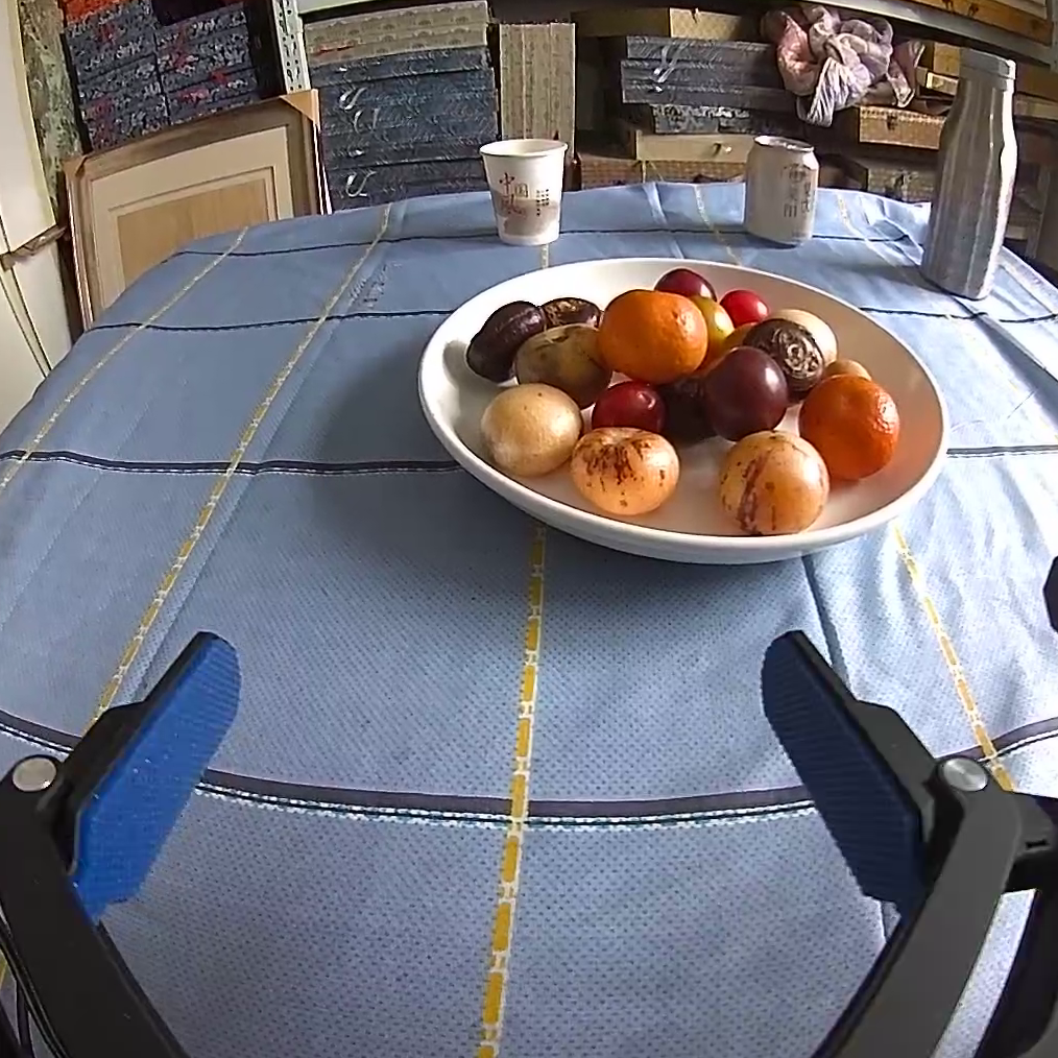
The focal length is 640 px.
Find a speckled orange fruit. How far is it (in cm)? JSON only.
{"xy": [650, 331], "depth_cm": 25.8}
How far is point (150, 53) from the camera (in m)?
1.131
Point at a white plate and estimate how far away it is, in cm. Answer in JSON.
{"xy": [875, 350], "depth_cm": 30.7}
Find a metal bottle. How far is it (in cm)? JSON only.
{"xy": [980, 143], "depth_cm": 35.3}
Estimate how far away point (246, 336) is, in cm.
42.7
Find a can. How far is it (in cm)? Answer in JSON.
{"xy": [783, 171], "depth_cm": 46.4}
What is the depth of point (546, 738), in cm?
18.9
